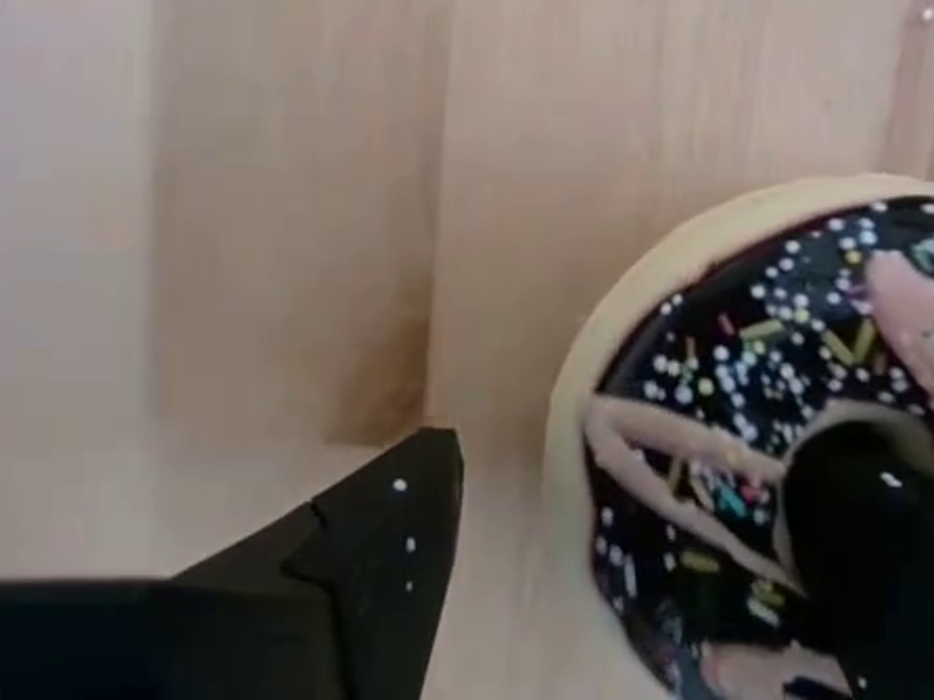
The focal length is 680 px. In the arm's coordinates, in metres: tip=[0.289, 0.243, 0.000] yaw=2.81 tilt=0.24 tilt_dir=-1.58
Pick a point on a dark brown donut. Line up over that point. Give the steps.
Dark brown donut: pixel (736, 377)
Where the gripper would land: (620, 440)
Error right in the picture ~ 0.012 m
Error up in the picture ~ 0.016 m
Picture right, in the arm's axes = (cos(yaw), sin(yaw)) = (cos(2.81), sin(2.81)) = (-0.946, 0.326)
Picture up, in the arm's axes = (-sin(yaw), cos(yaw)) = (-0.326, -0.946)
Move = error right * picture right + error up * picture up = 0.012 * (-0.946, 0.326) + 0.016 * (-0.326, -0.946) = (-0.017, -0.011) m
New position = tip + move = (0.289, 0.243) + (-0.017, -0.011) = (0.272, 0.232) m
Length of the move = sqrt((-0.017)**2 + (-0.011)**2) = 0.02025 m
Already lined up (within 0.02 m)? 0.02025 >= 0.02, so no
